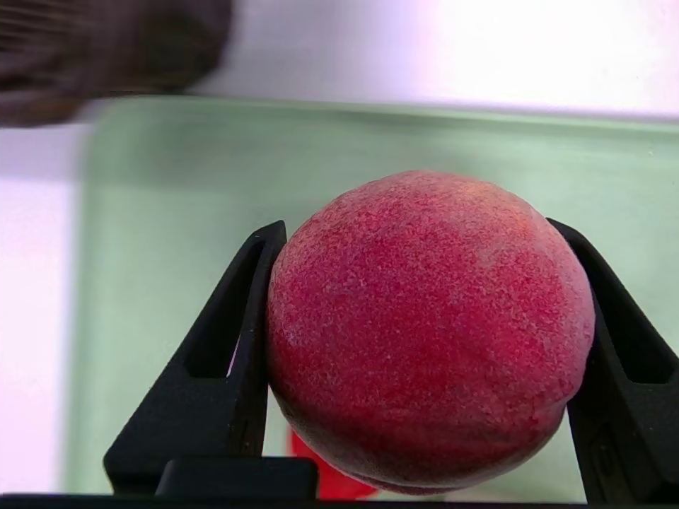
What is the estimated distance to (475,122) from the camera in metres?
0.195

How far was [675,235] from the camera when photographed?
0.573ft

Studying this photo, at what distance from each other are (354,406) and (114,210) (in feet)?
0.664

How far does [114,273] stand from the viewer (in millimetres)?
242

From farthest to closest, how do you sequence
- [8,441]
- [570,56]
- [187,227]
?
[8,441] → [187,227] → [570,56]

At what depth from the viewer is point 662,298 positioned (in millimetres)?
175

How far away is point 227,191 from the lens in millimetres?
226

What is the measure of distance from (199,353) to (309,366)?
0.022 meters

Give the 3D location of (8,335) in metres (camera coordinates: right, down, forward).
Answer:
(-0.179, 0.044, 0.260)

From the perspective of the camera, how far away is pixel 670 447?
0.069 metres

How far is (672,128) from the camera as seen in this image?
0.573ft

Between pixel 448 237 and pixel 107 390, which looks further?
pixel 107 390

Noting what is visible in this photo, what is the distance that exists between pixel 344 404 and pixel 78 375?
0.211 meters

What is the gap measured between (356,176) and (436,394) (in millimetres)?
143

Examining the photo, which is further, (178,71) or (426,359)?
(178,71)

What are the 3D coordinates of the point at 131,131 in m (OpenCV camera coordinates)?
(-0.104, -0.062, 0.238)

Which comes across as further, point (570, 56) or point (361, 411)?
point (570, 56)

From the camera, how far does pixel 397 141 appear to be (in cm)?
20.5

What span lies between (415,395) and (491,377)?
0.55 inches

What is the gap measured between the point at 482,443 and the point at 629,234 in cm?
14.2

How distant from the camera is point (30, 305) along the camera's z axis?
257 millimetres

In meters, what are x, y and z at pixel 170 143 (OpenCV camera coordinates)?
(-0.083, -0.055, 0.234)

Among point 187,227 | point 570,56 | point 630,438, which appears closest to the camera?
point 630,438
